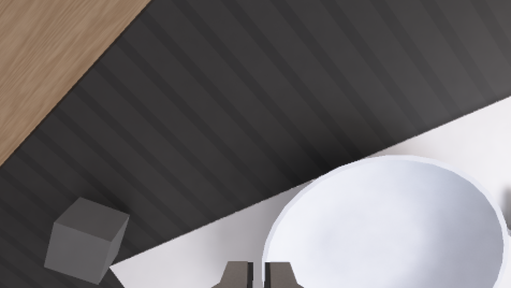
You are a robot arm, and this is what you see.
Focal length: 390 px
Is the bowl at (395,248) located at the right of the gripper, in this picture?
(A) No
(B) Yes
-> (B)
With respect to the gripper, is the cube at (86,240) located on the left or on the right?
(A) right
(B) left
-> (B)
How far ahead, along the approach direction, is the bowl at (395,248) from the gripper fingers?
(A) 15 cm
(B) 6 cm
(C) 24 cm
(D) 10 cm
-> (D)
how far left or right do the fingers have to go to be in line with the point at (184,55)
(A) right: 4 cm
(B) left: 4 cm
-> (B)
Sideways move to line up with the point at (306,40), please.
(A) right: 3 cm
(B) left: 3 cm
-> (A)
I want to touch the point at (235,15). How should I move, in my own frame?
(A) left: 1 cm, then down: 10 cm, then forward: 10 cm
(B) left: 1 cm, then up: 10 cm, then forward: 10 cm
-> (B)
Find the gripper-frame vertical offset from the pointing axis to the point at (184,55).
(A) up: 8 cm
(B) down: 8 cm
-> (A)
